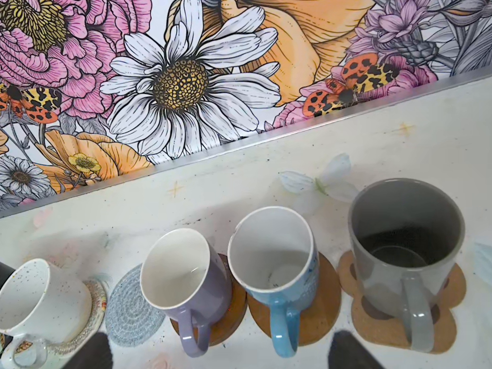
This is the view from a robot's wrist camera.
- the paw coaster at (444, 334) along-axis offset from the fingertips (centimetres): 13
- side shift to align with the paw coaster at (444, 334) (centimetres; count right as positive): 21
